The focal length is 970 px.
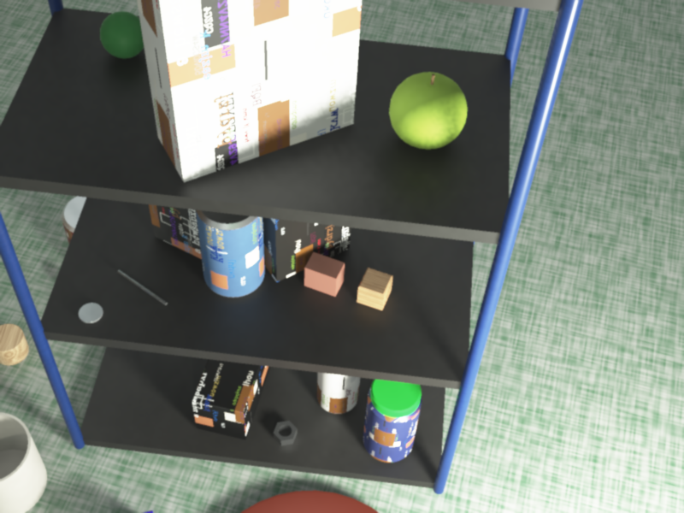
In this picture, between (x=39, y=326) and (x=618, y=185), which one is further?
(x=618, y=185)

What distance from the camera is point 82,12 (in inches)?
37.70

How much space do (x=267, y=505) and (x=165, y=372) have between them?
0.23 metres

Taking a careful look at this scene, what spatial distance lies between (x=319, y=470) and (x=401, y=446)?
0.11m

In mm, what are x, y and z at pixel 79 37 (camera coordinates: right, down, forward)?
(-252, -210, 935)

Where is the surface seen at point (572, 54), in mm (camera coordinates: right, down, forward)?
(404, -354, 1707)

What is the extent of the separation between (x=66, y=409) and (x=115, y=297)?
180 mm

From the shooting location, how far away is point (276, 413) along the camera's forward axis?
1.23 m

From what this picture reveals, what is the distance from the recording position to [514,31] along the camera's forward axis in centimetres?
91.2

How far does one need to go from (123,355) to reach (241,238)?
0.39 m

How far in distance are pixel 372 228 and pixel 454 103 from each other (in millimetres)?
126

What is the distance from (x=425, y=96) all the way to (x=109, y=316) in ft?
1.40

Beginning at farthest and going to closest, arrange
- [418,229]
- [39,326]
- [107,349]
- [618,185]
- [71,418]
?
[618,185] → [107,349] → [71,418] → [39,326] → [418,229]

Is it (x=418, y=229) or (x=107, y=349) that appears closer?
(x=418, y=229)

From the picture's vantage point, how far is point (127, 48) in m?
0.89

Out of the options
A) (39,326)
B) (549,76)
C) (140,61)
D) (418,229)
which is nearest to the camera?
(549,76)

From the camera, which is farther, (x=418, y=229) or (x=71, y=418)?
(x=71, y=418)

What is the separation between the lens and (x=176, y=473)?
1.19m

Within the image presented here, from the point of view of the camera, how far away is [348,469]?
1.19 m

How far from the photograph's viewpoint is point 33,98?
881 millimetres

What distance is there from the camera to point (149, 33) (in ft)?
2.44

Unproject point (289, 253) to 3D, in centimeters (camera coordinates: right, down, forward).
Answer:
(-5.6, -0.3, 103.5)

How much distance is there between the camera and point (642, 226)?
1.47 metres
